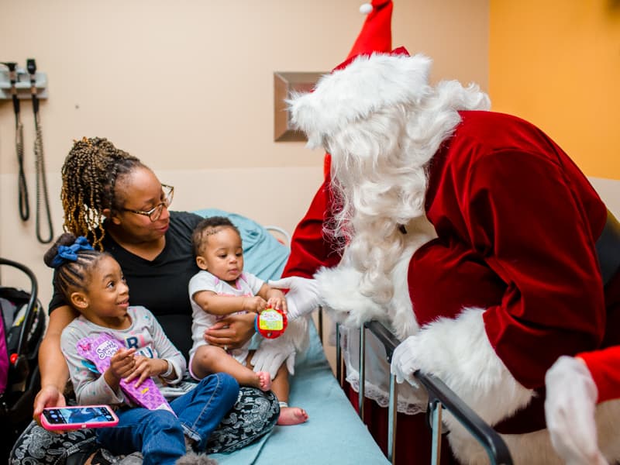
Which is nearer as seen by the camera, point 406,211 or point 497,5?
point 406,211

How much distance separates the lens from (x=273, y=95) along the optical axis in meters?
3.07

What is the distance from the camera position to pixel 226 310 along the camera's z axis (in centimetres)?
187

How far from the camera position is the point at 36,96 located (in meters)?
2.87

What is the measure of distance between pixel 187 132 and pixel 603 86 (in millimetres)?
1987

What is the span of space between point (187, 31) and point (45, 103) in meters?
0.82

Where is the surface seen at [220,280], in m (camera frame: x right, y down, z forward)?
(-0.31, 0.17, 1.98)

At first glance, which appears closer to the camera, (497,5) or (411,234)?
(411,234)

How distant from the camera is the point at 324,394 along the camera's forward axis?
200 centimetres

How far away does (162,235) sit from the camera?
2.01 metres

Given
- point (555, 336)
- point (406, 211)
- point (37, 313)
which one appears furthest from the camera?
point (37, 313)

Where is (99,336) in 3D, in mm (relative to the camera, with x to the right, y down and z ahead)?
(-636, 315, 1707)

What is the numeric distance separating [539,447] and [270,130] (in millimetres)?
2165

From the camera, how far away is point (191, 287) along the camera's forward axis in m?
1.95

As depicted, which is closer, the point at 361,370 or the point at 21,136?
the point at 361,370

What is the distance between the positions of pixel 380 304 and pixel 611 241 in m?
0.64

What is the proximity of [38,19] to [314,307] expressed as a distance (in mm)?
2137

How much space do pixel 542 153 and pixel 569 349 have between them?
42 cm

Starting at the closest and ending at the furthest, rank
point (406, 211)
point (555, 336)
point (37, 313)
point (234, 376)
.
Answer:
point (555, 336) → point (406, 211) → point (234, 376) → point (37, 313)

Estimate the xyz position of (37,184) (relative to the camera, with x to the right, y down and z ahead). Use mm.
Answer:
(-1417, -252, 2938)

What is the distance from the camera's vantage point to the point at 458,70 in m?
3.15

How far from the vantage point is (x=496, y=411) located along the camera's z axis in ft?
4.25

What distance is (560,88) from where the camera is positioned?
252 centimetres
